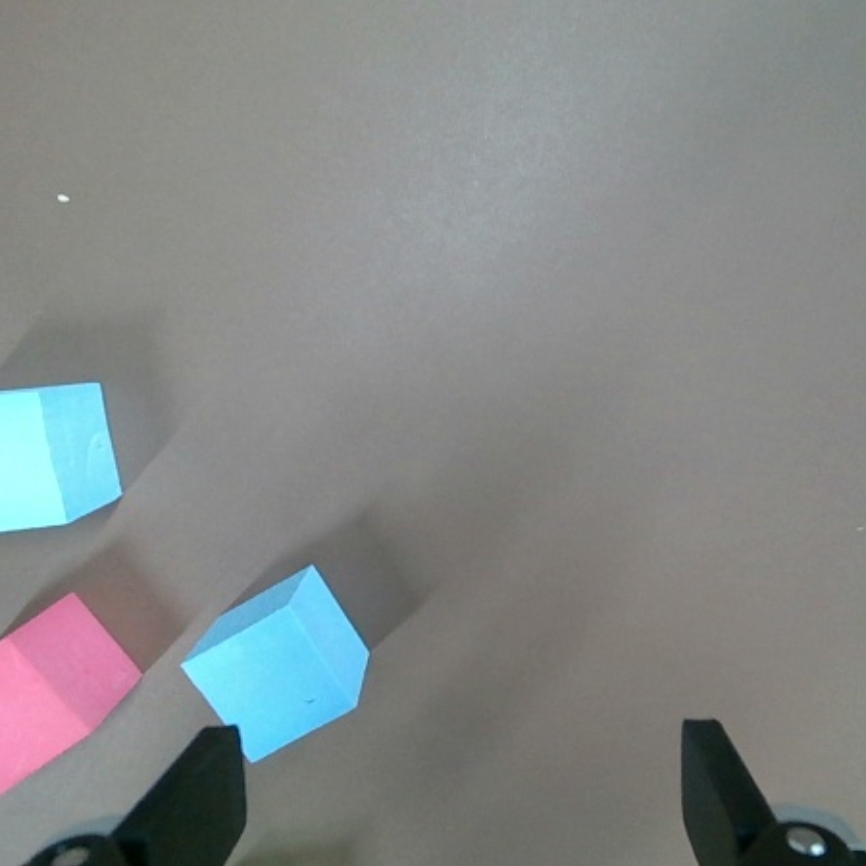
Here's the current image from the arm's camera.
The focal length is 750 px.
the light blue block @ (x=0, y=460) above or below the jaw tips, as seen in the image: Above.
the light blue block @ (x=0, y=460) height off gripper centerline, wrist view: 1.7 inches up.
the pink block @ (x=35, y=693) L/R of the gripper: Left.
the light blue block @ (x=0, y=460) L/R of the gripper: Left.
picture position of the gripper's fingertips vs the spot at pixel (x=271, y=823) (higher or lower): Higher.
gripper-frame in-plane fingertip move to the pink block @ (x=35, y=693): 8.2 inches left, 2.6 inches down.
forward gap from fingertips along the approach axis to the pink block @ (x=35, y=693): 6.9 inches.
